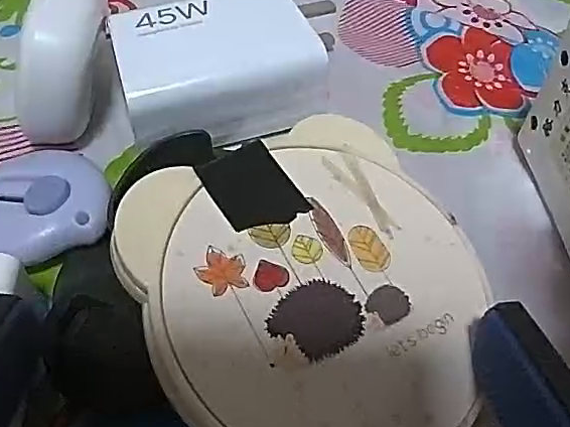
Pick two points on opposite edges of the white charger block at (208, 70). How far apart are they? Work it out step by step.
True span ≈ 5.5 cm
Edge pixels: (121, 88), (325, 47)
Span in the image = √((325 - 121)² + (88 - 47)²) = 208 px
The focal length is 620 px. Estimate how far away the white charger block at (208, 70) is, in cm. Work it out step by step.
Distance = focal length × true span / span in the image = 620 × 5.5 / 208 = 16.4 cm
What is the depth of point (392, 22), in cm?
21.8
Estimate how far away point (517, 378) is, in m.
0.087
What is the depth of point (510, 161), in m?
0.166
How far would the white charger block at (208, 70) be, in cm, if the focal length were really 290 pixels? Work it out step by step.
Distance = focal length × true span / span in the image = 290 × 5.5 / 208 = 7.7 cm
